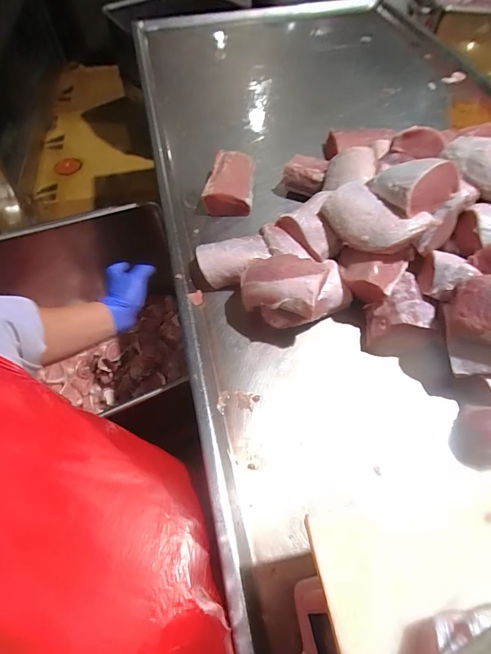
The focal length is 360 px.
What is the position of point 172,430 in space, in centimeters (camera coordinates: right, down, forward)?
(-18.8, 26.6, 93.4)

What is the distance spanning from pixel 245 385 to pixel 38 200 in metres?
2.249

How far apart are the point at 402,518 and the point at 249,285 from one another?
44.2cm

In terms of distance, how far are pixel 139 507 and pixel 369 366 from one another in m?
0.504

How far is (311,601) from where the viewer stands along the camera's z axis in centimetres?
45.3

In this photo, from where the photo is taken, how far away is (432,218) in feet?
2.216

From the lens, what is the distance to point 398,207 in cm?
67.2

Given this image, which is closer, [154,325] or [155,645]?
[155,645]

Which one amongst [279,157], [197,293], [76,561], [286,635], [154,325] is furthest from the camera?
[154,325]

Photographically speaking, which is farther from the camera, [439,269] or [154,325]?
[154,325]

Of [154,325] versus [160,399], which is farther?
[154,325]

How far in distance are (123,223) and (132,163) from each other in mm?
1414

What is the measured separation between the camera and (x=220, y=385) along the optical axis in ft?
2.210

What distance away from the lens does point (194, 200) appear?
91.9cm

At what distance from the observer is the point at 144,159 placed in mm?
2423

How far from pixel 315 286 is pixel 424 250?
0.263 meters

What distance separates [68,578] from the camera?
0.683ft

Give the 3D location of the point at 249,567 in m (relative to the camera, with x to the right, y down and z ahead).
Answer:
(0.006, 0.345, 0.522)

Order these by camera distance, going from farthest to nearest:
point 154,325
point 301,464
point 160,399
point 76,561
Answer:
point 154,325
point 160,399
point 301,464
point 76,561

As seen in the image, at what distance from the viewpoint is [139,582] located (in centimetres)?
25.9

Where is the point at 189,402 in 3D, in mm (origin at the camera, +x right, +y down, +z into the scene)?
(-146, 197, 956)

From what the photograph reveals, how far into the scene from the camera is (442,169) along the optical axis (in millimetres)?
663

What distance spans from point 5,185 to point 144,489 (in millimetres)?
2016
